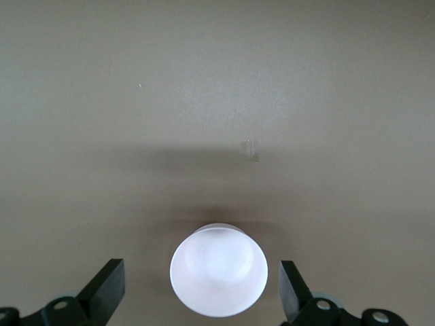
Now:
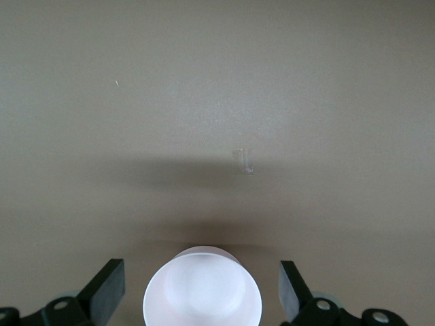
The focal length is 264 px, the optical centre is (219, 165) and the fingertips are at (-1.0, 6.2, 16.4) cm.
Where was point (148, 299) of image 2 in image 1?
[174, 268]
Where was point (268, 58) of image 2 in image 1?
[270, 60]
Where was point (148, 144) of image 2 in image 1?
[168, 137]
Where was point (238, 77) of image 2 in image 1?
[245, 78]
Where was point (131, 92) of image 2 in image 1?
[152, 93]
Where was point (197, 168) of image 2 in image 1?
[210, 158]
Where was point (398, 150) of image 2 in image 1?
[387, 139]
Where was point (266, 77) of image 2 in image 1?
[269, 77]
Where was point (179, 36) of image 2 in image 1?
[192, 43]
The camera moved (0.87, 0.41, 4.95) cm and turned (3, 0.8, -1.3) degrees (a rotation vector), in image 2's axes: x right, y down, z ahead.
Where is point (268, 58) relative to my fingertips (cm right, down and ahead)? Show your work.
Match in image 1: (270, 60)
Lens distortion: small
With the camera's turn undone = (270, 60) rotated by (-3, -0.8, 1.3) degrees = (267, 77)
Parallax in y = 77 - 58 = 19 px
Pixels from centre = 77 - 165 = -88 px
Depth = (focal length * move down - pixels from centre * move ahead) / parallax = (264 * 0.41 - (-88) * 4.95) / 19 = (108.24 - (-435.6)) / 19 = 543.84 / 19 = 28.6 cm
Right of the camera: about 5.3 cm
Down from the camera: about -11.8 cm
Offset = (right, down, depth) - fingertips = (5.3, -11.8, 28.6) - (-1.0, 6.2, 16.4) = (6.3, -18.0, 12.2) cm
Between the fingers? no
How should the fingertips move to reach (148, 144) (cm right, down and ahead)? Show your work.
Match in image 1: (168, 137)
Lens distortion: small
With the camera's turn undone = (168, 137) rotated by (-3, -0.8, 1.3) degrees = (165, 150)
Parallax in x = 165 - 148 = 17 px
Pixels from centre = 165 - 219 = -54 px
Depth = (focal length * move right - pixels from centre * move ahead) / parallax = (264 * 0.87 - (-54) * 4.95) / 17 = (229.68 - (-267.3)) / 17 = 496.98 / 17 = 29.2 cm
Right of the camera = (x - centre x) * depth / focal length = (148 - 219) * 29.2 / 264 = -7.9 cm
Down from the camera = (y - centre y) * depth / focal length = (144 - 165) * 29.2 / 264 = -2.3 cm
Offset = (right, down, depth) - fingertips = (-7.9, -2.3, 29.2) - (-1.0, 6.2, 16.4) = (-6.9, -8.5, 12.8) cm
Between the fingers? no
